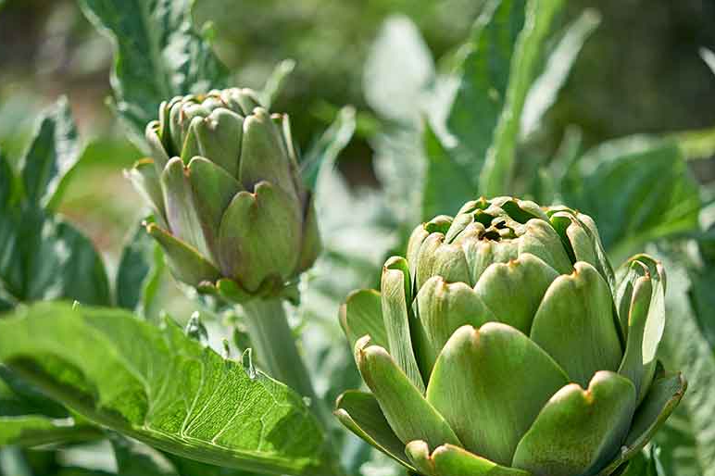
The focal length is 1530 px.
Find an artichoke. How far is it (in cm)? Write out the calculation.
Location: (510, 358)
Opposite edges: (360, 369), (658, 344)
Size in pixels = √((658 - 360)² + (369 - 344)²) = 299 px
Real size ≈ 9.2 cm
Distance = focal length × real size / size in pixels = 1530 × 9.2 / 299 = 47.1 cm
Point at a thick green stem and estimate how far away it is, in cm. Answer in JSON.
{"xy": [326, 474], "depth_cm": 57.7}
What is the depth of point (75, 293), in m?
0.670
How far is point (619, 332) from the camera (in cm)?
48.1
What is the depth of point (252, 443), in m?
0.524
